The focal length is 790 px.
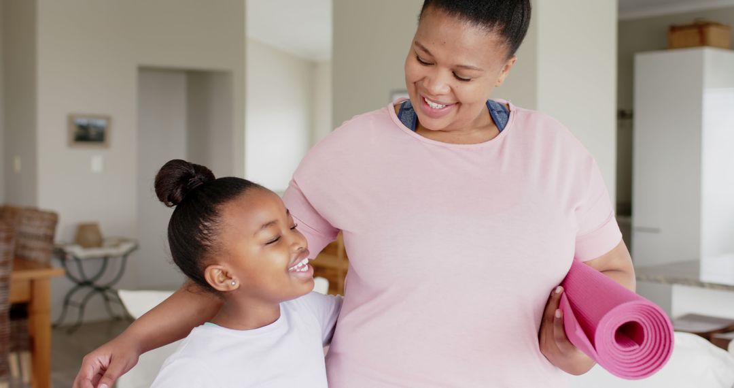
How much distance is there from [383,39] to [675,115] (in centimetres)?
258

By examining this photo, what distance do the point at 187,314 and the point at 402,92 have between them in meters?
3.13

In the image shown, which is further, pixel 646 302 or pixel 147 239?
pixel 147 239

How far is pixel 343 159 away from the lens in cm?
122

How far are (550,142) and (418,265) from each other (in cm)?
27

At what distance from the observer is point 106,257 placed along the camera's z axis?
589 cm

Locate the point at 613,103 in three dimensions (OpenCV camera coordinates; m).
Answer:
(1.28, -0.47, 4.10)

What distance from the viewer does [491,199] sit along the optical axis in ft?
3.71

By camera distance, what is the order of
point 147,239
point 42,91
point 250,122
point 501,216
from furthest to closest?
point 250,122
point 147,239
point 42,91
point 501,216

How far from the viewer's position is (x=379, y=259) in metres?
1.15

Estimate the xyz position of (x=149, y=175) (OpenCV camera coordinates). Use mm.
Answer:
(-1947, -162, 7074)

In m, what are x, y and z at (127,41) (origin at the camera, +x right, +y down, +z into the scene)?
(-1.85, -1.17, 6.09)

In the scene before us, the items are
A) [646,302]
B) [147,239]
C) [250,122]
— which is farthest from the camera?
[250,122]

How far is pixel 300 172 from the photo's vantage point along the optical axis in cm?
126

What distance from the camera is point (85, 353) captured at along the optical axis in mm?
5012

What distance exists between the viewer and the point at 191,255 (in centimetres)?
124

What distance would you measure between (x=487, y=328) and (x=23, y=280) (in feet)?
10.2

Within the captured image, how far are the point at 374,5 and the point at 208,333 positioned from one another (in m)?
3.48

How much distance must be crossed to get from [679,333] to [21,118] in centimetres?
533

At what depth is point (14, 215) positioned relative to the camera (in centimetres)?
440

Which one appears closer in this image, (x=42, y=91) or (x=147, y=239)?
(x=42, y=91)

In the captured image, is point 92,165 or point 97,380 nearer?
point 97,380

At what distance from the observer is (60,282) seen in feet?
19.3
